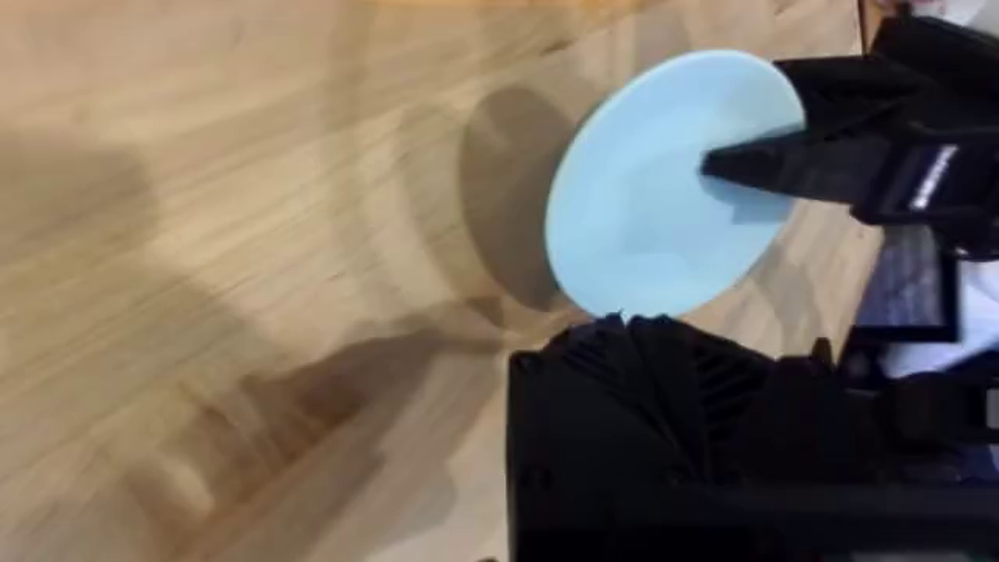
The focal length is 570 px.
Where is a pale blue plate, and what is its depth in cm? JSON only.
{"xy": [657, 231], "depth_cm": 23.1}
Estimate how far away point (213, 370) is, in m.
0.170
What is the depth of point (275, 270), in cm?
18.3
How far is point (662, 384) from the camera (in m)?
0.159
